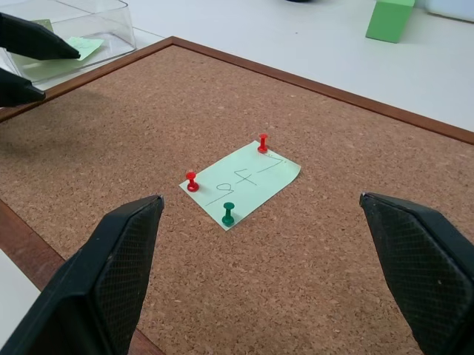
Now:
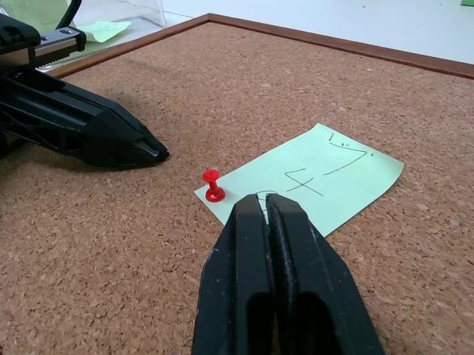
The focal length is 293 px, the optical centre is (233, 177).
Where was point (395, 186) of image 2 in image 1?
[297, 178]
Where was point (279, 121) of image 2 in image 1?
[230, 136]
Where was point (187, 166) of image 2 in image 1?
[172, 169]
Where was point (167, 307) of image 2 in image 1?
[172, 248]
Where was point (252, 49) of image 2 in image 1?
[209, 74]
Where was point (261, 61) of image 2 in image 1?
[217, 86]
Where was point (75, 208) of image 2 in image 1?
[102, 199]
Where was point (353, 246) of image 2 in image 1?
[271, 212]
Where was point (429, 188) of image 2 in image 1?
[316, 179]
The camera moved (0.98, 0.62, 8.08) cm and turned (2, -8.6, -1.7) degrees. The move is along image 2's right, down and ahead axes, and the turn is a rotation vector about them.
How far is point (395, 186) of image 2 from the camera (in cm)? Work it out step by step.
Match in image 1: (297, 178)
Lens distortion: small
Without the rotation = (297, 178) rotated by (-2, 8.6, 1.7) degrees = (345, 191)
Shift in x = 345 − 395 = -50 px
Pixels from centre = 345 − 233 = 112 px
Depth = (focal length × move right − pixels from centre × move ahead) / shift = (293 × 0.98 − 112 × 8.08) / (-50) = (287.14 − 904.96) / (-50) = -617.82 / (-50) = 12.4 cm
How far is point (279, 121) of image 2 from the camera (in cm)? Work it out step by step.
Match in image 1: (230, 136)
Lens distortion: small
Without the rotation = (230, 136) rotated by (-2, 8.6, 1.7) degrees = (275, 147)
Shift in y = 147 − 121 = 26 px
Pixels from centre = 147 − 177 = -30 px
Depth = (focal length × move down − pixels from centre × move ahead) / shift = (293 × 0.62 − (-30) × 8.08) / 26 = (181.66 − (-242.4)) / 26 = 424.06 / 26 = 16.3 cm
